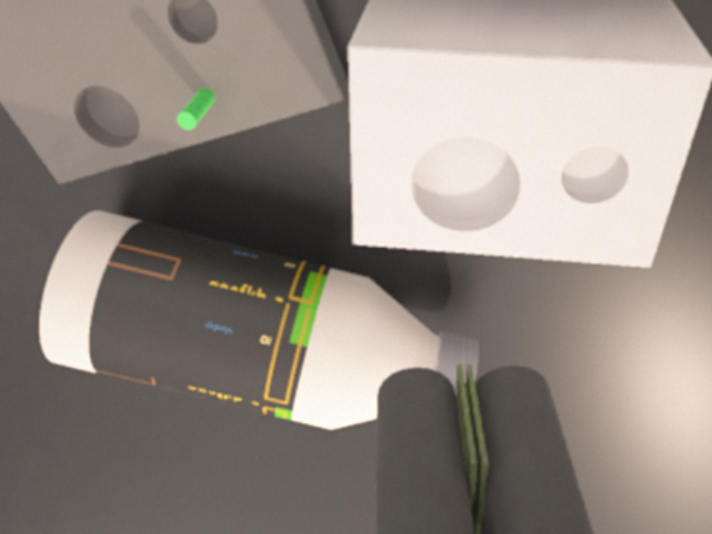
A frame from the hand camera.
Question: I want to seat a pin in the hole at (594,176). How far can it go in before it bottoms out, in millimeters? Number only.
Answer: 3

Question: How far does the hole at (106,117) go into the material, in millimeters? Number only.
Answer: 7

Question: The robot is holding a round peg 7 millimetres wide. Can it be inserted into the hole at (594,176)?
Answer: yes

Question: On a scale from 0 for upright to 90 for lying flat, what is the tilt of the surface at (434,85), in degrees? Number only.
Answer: 90

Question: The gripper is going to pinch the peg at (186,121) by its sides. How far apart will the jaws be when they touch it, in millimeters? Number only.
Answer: 5

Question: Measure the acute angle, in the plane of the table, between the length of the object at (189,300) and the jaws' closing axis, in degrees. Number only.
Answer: 14

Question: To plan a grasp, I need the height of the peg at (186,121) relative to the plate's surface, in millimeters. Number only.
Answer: 16

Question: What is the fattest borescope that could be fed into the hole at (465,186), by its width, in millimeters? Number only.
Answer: 26

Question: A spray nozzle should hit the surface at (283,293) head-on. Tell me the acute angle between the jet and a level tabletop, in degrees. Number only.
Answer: 14

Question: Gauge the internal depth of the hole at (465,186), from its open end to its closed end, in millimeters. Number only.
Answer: 5

